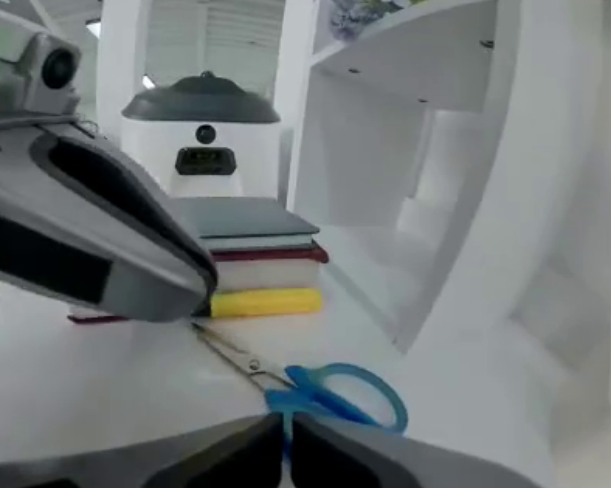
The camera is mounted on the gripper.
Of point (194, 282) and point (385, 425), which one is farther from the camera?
Point (385, 425).
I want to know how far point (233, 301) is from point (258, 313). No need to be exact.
Approximately 2 cm.
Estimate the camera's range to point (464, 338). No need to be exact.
Approximately 19 cm.
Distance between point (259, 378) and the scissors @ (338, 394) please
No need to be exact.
Approximately 5 cm.
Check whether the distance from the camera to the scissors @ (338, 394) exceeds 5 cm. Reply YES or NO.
YES.
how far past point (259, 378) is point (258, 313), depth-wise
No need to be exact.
Approximately 5 cm.
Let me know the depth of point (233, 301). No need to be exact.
Approximately 17 cm.
